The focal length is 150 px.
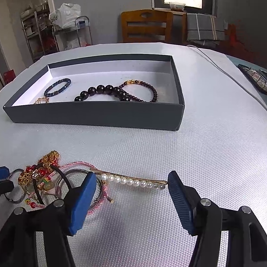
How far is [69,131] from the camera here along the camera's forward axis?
0.185m

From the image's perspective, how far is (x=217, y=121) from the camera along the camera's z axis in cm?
18.5

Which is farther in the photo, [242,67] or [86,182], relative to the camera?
[242,67]

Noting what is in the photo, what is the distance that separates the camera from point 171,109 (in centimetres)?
15.0

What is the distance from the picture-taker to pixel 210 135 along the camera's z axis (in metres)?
0.168

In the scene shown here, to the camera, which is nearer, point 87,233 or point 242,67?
point 87,233

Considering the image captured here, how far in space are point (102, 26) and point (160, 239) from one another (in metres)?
1.386

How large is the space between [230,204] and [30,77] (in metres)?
0.565

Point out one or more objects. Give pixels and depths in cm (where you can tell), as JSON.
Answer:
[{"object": "large black bead bracelet", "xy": [105, 91]}, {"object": "pearl hair clip", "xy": [133, 181], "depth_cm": 12.9}, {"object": "blue beaded bracelet", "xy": [58, 86]}, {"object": "dark grey box", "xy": [95, 118], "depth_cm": 17.7}, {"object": "small dark bead bracelet", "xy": [144, 89]}]

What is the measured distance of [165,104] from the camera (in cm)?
14.6

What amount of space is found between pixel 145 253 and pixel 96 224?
0.166ft

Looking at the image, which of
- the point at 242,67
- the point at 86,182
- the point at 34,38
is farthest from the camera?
the point at 34,38

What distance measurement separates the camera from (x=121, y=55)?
0.266m

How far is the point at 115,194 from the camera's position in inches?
4.98

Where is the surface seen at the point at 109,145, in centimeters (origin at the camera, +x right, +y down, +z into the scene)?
(-2.7, 1.4, 16.5)

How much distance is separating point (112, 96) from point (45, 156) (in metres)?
0.134

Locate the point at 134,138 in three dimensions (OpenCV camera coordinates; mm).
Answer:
(1, 5, 172)

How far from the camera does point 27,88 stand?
0.237 m
